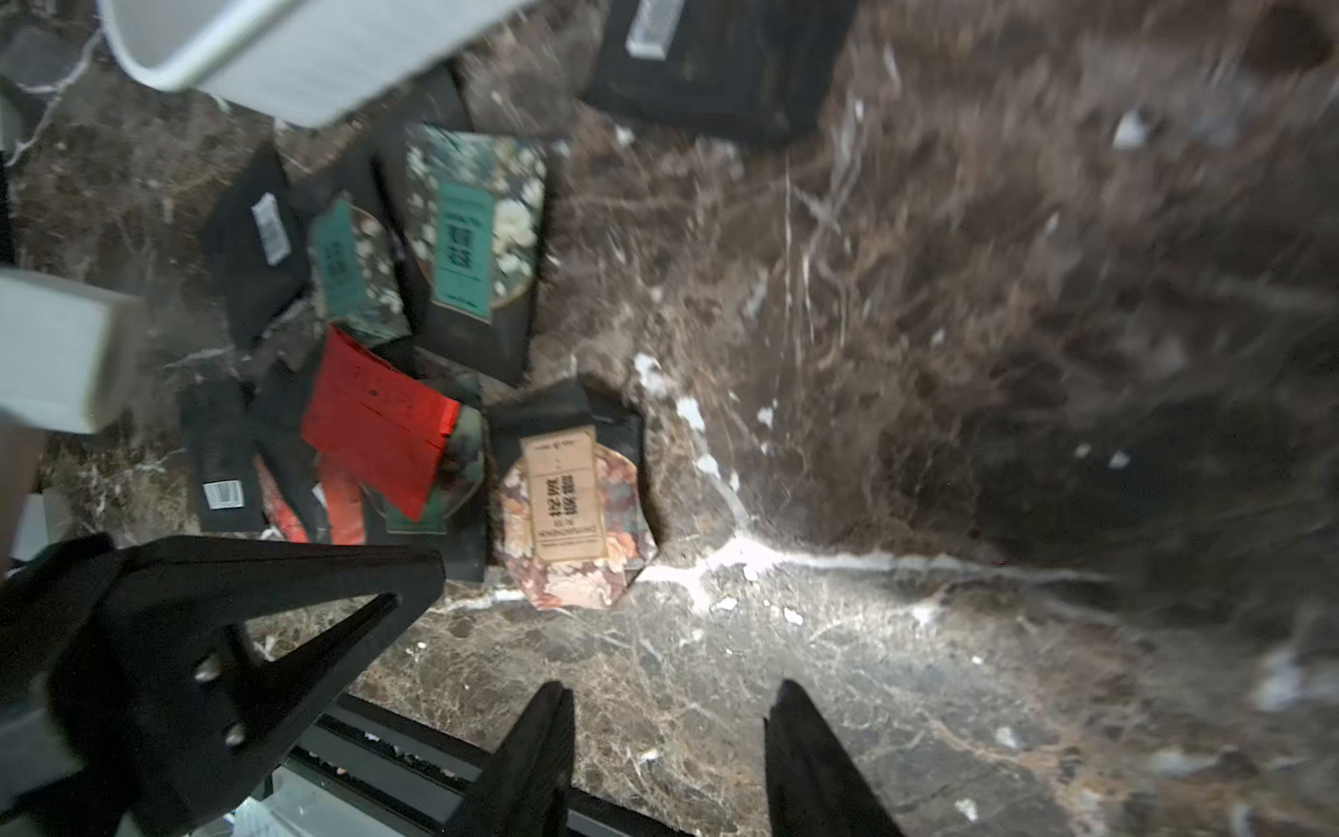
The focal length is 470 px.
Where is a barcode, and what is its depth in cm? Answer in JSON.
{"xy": [276, 245], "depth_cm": 26.1}
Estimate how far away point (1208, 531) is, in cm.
12.0
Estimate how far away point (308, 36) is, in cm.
16.9
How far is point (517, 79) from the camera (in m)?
0.194
